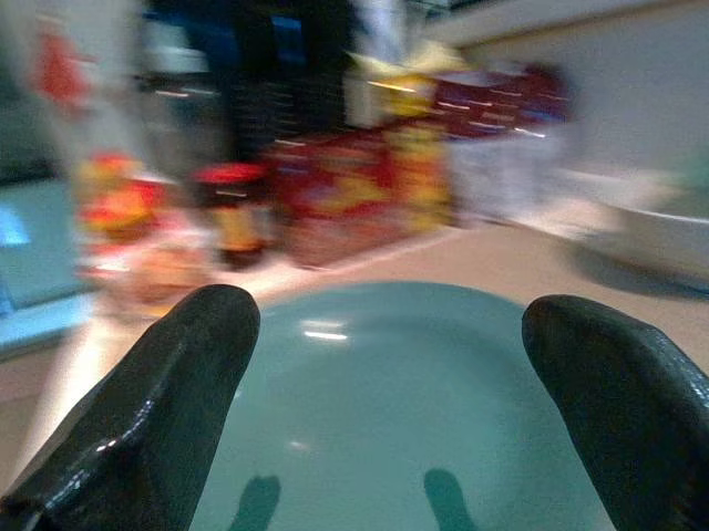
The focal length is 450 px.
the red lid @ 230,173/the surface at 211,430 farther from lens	The red lid @ 230,173
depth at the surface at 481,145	45 centimeters
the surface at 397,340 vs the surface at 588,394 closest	The surface at 588,394
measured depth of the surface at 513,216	48 centimeters
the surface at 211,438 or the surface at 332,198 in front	The surface at 211,438
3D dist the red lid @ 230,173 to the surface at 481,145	25 centimeters
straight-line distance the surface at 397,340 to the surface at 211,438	20 centimeters
